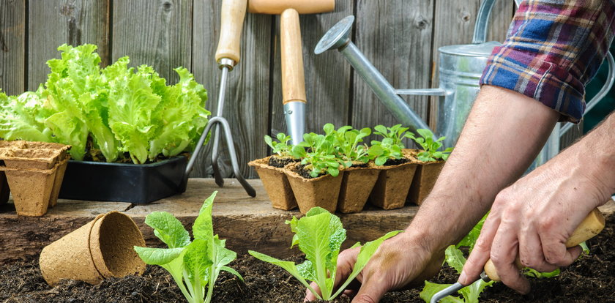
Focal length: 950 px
As seen in the photo, which lies farther from the camera: the shirt cuff or the stack of peat pots seen at (348, 184)?
the stack of peat pots
